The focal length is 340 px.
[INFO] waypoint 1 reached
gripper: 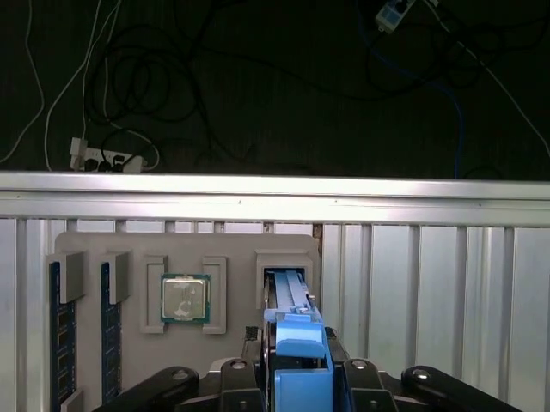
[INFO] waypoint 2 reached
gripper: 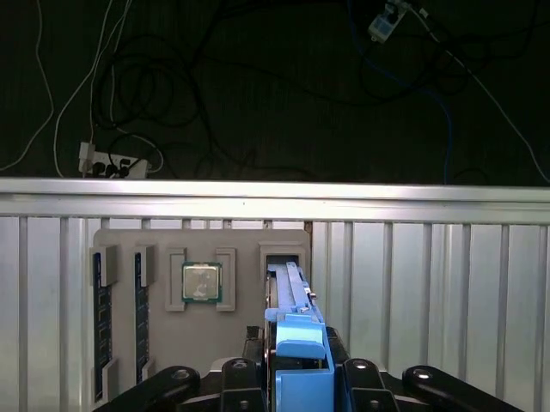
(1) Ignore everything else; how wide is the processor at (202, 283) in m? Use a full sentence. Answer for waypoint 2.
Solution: The breadth of the processor at (202, 283) is about 0.036 meters.
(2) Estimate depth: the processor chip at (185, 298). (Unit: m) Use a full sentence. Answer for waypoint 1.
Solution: The processor chip at (185, 298) sits 0.254 meters from the camera.
